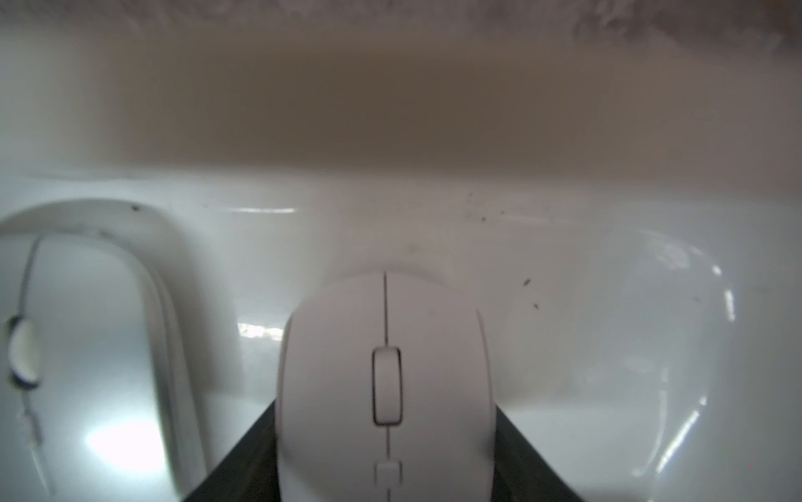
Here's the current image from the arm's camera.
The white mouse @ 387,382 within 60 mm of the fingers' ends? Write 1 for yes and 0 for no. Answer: 1
